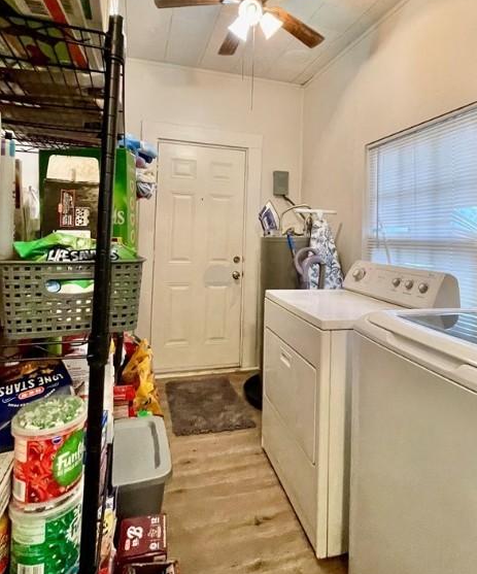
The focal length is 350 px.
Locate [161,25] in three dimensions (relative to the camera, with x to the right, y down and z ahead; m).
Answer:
(-0.54, -1.85, 2.37)

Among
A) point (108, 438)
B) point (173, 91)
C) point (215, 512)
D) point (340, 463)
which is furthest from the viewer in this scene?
point (173, 91)

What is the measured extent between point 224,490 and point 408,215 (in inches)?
72.4

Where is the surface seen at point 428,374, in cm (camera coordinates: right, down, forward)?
(46, 21, 84)

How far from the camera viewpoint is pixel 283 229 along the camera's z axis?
3335 millimetres

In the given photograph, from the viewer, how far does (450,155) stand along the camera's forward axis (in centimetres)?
174

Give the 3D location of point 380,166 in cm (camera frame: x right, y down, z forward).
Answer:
(95, -81, 226)

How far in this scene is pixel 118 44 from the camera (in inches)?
23.5

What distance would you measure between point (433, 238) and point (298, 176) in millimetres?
1746

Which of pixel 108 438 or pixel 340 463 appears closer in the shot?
pixel 108 438

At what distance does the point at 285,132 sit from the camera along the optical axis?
328 centimetres

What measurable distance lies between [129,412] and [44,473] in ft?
3.14

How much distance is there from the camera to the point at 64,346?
3.03ft

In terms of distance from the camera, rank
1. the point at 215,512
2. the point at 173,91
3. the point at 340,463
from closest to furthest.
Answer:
the point at 340,463 < the point at 215,512 < the point at 173,91

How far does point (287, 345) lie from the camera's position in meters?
1.67

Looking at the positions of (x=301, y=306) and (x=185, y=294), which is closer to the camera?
(x=301, y=306)

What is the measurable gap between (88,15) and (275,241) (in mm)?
2031

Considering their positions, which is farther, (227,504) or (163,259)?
(163,259)

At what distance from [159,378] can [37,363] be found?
8.11 feet

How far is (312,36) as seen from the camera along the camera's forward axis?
1968 mm

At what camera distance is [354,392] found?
120 centimetres

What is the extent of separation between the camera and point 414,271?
1701 mm

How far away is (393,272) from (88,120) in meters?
1.57
